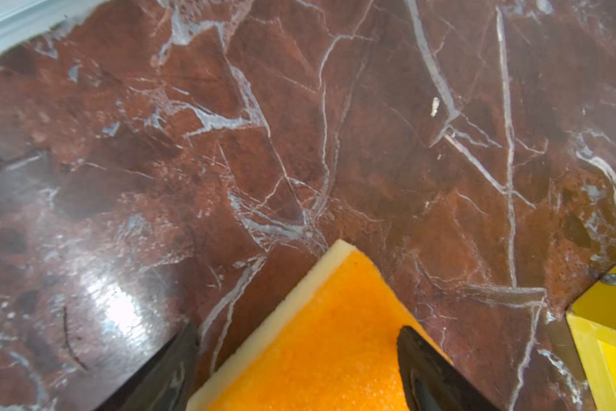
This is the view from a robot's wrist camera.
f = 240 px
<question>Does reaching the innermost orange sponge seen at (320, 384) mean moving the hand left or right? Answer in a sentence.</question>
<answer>I'd say right.</answer>
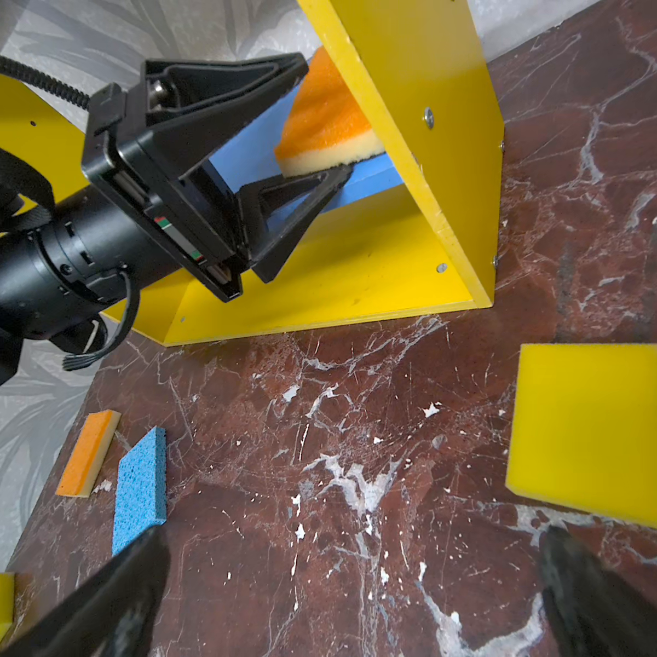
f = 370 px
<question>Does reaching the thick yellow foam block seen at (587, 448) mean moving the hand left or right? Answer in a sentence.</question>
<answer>I'd say right.</answer>
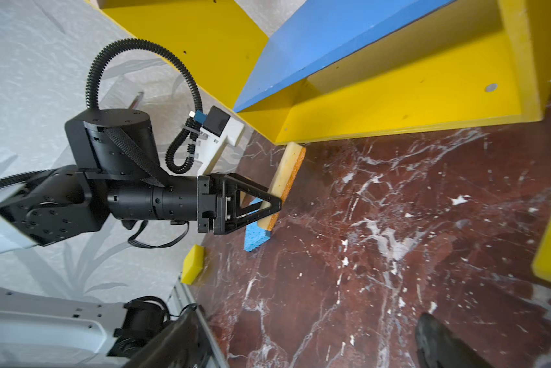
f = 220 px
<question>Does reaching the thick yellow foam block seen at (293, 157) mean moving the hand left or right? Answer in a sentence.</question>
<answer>I'd say left.</answer>
